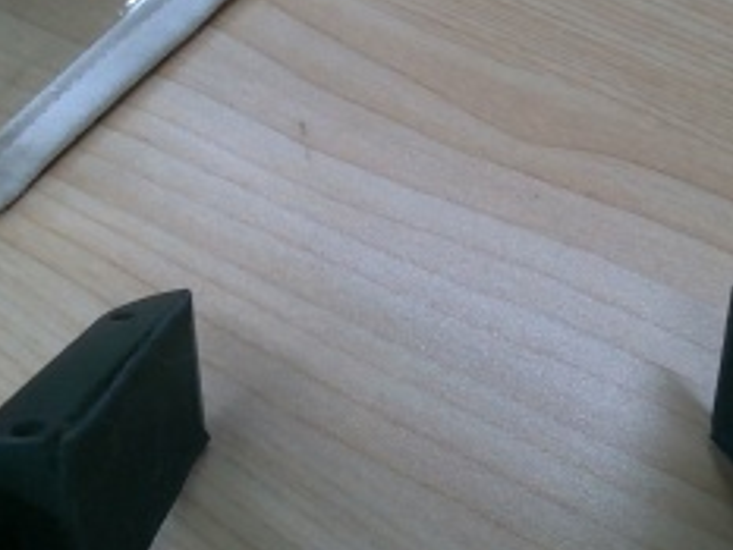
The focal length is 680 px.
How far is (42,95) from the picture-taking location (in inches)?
5.22

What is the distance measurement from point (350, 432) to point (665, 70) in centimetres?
9.8

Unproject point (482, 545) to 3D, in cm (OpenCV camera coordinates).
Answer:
(1.6, 3.8, 9.4)

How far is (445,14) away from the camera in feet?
0.483

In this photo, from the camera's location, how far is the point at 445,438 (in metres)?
0.102

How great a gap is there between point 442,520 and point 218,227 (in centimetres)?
6.2

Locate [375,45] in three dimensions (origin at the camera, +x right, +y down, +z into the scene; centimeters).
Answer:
(0.2, -4.8, 14.3)

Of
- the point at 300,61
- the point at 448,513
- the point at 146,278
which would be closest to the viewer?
the point at 448,513

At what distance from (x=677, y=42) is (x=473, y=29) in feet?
0.142

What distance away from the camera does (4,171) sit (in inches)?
5.00

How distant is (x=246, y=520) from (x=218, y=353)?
2.7cm

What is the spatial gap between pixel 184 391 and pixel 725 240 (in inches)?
3.67

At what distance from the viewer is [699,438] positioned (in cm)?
10.0

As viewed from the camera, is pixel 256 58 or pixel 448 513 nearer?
pixel 448 513

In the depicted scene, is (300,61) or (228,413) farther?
(300,61)

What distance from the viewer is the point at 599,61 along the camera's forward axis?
13.9cm

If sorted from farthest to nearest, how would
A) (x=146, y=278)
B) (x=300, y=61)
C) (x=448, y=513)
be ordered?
(x=300, y=61) > (x=146, y=278) > (x=448, y=513)

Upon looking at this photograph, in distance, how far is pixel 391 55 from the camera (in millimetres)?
142

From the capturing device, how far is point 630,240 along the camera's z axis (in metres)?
0.117

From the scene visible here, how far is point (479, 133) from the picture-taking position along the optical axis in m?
0.130

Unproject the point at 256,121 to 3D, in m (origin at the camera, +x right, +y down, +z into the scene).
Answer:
(-0.021, -0.030, 0.134)

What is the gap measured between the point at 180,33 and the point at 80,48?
22mm
